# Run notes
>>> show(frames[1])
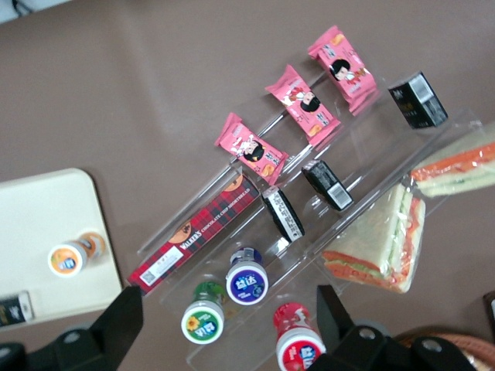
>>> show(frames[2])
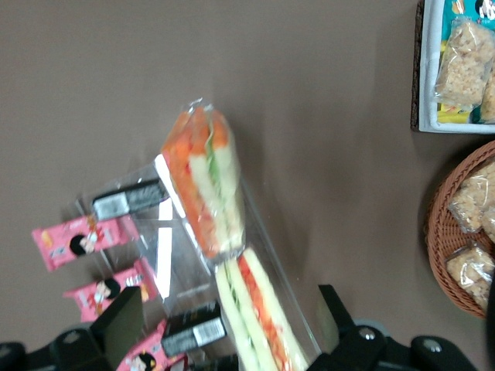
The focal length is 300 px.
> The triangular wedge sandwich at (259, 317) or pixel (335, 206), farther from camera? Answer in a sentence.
Checking the triangular wedge sandwich at (259, 317) against pixel (335, 206), the farther from the camera turns out to be pixel (335, 206).
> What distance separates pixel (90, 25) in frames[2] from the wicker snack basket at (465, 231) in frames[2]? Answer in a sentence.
Taking depth into account, pixel (90, 25) in frames[2] and the wicker snack basket at (465, 231) in frames[2] are 0.658 m apart.
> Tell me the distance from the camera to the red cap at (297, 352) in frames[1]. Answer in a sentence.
Seen from the camera, the red cap at (297, 352) in frames[1] lies at a depth of 0.337 m.
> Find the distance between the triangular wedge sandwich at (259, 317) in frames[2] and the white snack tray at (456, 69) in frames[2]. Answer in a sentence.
The estimated distance from the white snack tray at (456, 69) in frames[2] to the triangular wedge sandwich at (259, 317) in frames[2] is 0.420 m.
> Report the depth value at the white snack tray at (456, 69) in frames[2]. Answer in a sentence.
The estimated depth of the white snack tray at (456, 69) in frames[2] from the camera is 0.411 m.
